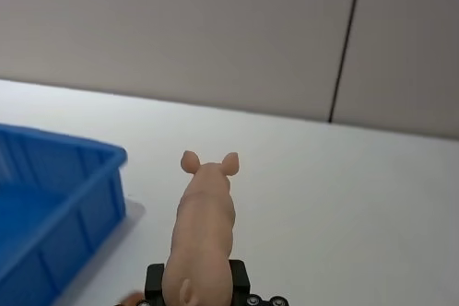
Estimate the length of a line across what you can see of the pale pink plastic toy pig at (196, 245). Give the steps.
True size ≈ 2.7 cm
Edge pixels: (171, 244), (231, 248)
Apparent size = √((231 − 171)² + (248 − 244)²) = 60 px
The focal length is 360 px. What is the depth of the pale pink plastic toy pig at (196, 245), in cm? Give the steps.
Distance from the camera = focal length × true size ÷ apparent size = 360 × 2.7 ÷ 60 = 16.2 cm
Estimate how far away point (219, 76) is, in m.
0.52
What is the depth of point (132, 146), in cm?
47.2
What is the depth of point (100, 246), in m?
0.33
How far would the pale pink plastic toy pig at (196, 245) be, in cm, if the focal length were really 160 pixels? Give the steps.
Distance from the camera = focal length × true size ÷ apparent size = 160 × 2.7 ÷ 60 = 7.2 cm
